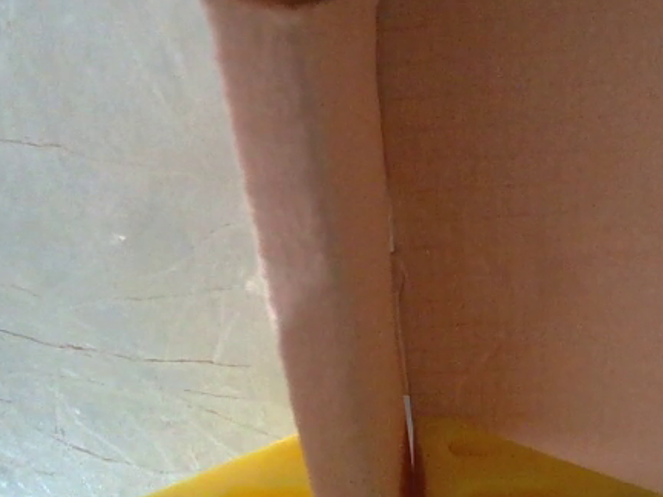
Input: How far back from the lens is the box floor @ [623, 235], in centimetres? Roughly is fine.
Output: 8 centimeters, roughly.
Input: If I'm looking through this camera, how far away is point [544, 293], in centimetres? Roughly is fine.
Output: 8 centimeters from the camera.
Input: From where this photo was taken, how far away is point [613, 275], in centimetres? Roughly is fine.
Output: 8 centimeters.
Input: Which has the larger distance to the camera, point [519, 477] or point [106, 206]?
Output: Farther: point [106, 206]
Input: How much distance separates the camera from point [430, 152], in centimetres? Roughly is fine.
Output: Looks like 8 centimeters.
Input: Between point [401, 105] and the box floor @ [623, 235], what's the distance, in centimetres? Roughly is fine.
Output: approx 3 centimeters
Input: Report the depth value at point [401, 105]. Give it in centimetres. Roughly is fine.
Output: That's 7 centimeters.
